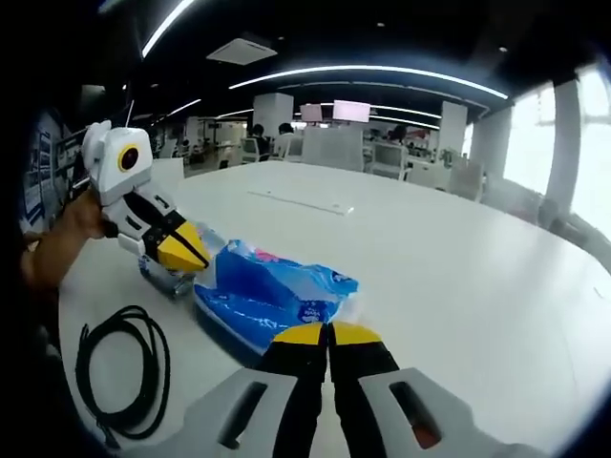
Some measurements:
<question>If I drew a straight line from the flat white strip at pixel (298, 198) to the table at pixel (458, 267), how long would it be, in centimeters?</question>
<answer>40.3 centimeters or so.</answer>
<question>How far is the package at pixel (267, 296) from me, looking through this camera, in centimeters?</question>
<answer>Somewhere near 15.2 centimeters.</answer>
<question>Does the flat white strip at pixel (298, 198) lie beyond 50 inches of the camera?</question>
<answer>No.</answer>
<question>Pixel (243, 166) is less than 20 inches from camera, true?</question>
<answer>No.</answer>
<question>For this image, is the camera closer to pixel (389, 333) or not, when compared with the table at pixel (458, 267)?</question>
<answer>Yes.</answer>
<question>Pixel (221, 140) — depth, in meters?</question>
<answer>Maybe 4.586 meters.</answer>
